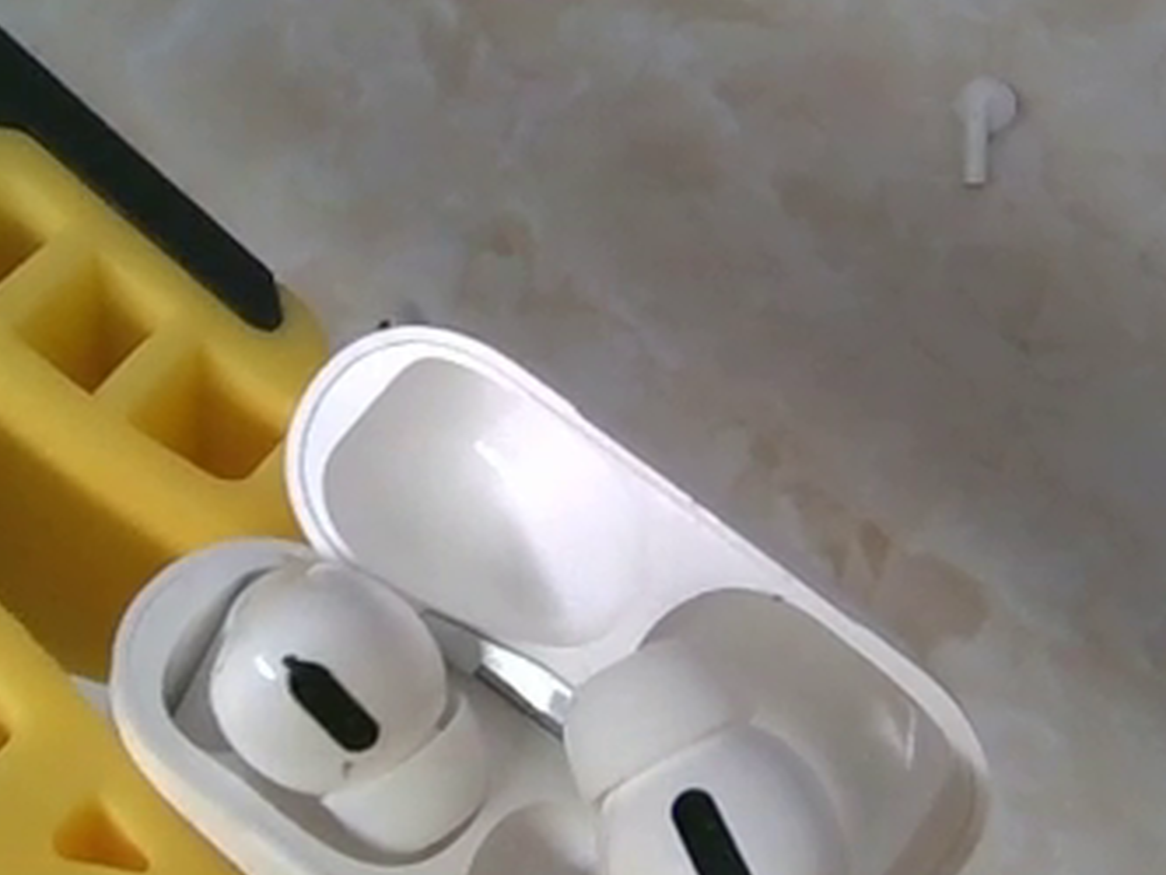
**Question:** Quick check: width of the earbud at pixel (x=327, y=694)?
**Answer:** 15 mm

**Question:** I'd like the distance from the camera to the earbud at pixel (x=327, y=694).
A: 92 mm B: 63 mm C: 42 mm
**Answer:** A

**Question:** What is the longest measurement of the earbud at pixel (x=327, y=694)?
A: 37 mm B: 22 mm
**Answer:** B

